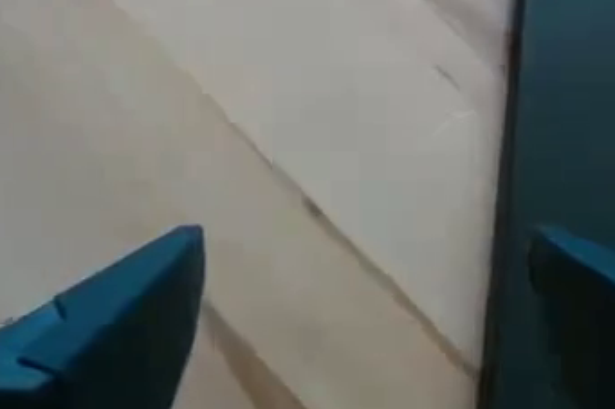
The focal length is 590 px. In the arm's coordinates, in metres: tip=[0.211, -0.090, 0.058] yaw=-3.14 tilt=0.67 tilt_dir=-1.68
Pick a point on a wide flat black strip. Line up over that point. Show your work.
Wide flat black strip: at (581, 49)
Going straight down, the gripper lands at: (339, 294)
Offset right in the image ≈ 0.090 m
Offset up in the image ≈ 0.090 m
Image right, in the arm's axes = (cos(yaw), sin(yaw)) = (cos(-3.14), sin(-3.14)) = (-1.000, -0.002)
Image up, in the arm's axes = (-sin(yaw), cos(yaw)) = (0.002, -1.000)
Move = offset right * image right + offset up * image up = 0.090 * (-1.000, -0.002) + 0.090 * (0.002, -1.000) = (-0.090, -0.090) m
Target = tip + move = (0.211, -0.090) + (-0.090, -0.090) = (0.121, -0.180) m
Distance to move = sqrt((-0.090)^2 + (-0.090)^2) = 0.127 m
Lined up before the move (within 0.02 m)? 0.127 >= 0.02, so no
